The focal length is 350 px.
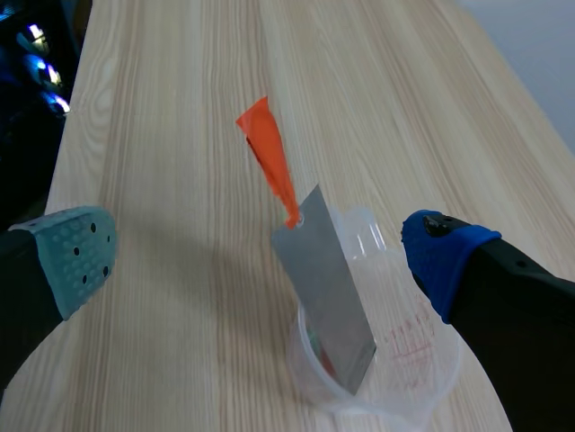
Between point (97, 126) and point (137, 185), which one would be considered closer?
point (137, 185)

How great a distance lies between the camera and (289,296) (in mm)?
275

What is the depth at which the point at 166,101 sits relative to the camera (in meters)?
0.35

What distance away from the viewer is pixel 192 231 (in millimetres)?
286

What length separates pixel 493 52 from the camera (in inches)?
21.77

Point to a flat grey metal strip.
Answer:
(325, 289)

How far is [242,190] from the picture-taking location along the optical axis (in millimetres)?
318

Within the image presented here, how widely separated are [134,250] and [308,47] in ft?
1.10

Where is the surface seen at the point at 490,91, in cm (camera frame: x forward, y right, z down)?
(49.2, 27.9, -17.3)

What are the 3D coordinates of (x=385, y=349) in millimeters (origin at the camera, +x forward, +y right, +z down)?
(237, 63, 92)

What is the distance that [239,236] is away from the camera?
293 mm

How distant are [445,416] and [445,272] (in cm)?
21.7

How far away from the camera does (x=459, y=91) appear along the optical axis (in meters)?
0.48

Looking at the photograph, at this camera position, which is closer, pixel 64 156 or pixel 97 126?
pixel 64 156

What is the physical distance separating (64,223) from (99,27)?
0.40 metres

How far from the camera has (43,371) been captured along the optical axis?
21.5 centimetres

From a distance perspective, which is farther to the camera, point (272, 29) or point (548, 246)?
point (272, 29)

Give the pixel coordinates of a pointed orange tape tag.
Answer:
[268, 154]

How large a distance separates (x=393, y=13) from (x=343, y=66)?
0.608 ft
